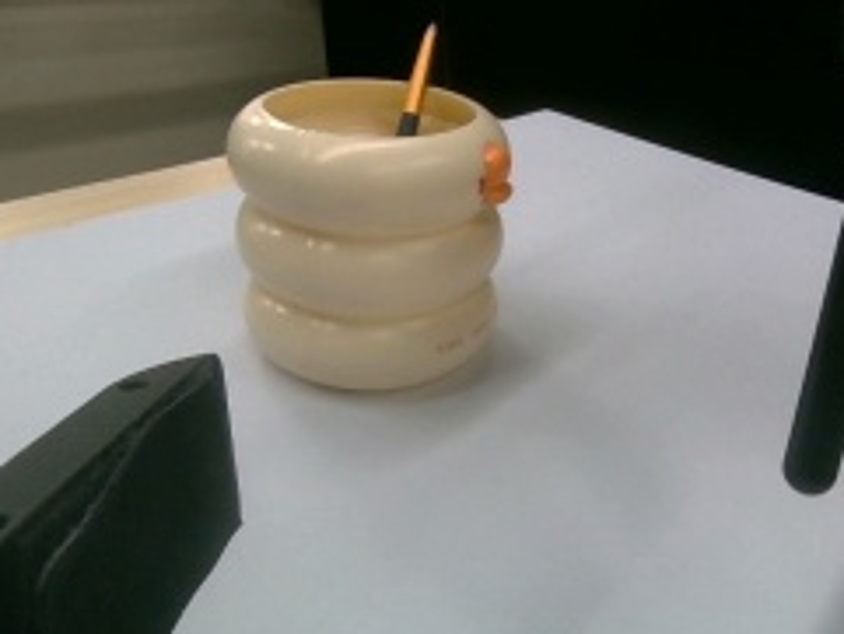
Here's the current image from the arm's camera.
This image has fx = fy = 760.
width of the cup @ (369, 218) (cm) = 9.8
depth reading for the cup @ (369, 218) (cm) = 25.2
